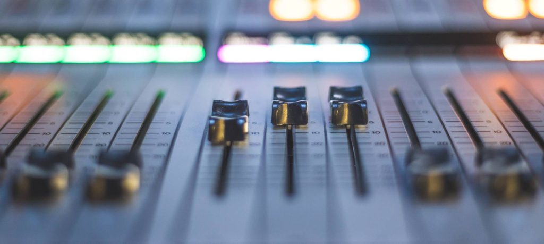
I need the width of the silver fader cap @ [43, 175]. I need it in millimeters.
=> About 15 millimeters
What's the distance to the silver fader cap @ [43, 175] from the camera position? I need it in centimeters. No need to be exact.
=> About 27 centimeters
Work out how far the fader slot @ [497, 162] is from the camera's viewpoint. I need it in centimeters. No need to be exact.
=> About 27 centimeters
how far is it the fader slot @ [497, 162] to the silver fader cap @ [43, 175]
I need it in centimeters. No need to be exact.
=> About 14 centimeters
